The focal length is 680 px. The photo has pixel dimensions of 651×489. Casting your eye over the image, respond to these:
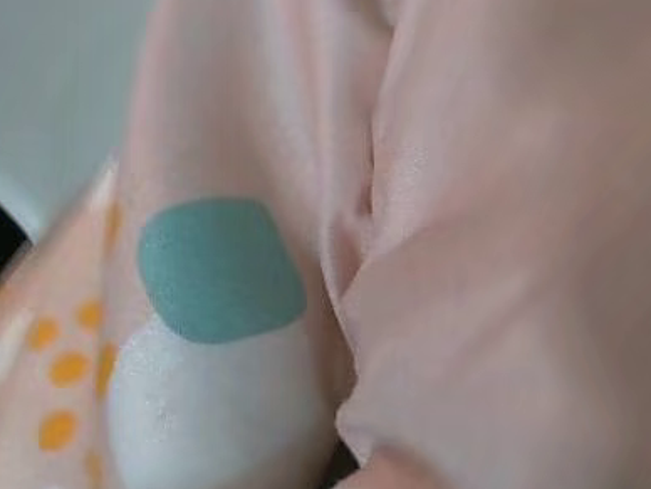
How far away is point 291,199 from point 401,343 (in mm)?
34

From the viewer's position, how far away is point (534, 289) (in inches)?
2.63

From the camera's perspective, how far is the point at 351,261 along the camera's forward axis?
0.091 meters

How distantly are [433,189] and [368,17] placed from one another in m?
0.032

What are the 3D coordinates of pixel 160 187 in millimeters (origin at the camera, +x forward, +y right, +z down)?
(102, -24, -8)

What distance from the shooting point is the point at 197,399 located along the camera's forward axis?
8.6 cm

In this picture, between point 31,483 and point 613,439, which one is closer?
point 613,439

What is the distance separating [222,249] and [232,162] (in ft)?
0.049

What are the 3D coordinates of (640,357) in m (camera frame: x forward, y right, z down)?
(0.069, 0.033, 0.012)

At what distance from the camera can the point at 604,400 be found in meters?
0.067

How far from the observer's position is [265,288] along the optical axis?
0.303 ft

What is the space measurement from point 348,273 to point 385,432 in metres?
0.026

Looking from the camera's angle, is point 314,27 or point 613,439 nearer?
point 613,439

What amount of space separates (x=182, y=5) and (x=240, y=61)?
1.5 centimetres

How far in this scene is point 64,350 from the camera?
0.390ft

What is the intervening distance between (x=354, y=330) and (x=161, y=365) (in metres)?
0.027

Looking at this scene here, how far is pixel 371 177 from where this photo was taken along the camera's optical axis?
0.092 metres

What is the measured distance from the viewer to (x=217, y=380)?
0.283 ft

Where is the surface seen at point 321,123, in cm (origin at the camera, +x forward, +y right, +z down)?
(9.7, 0.0, -1.7)

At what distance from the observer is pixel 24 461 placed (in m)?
0.108
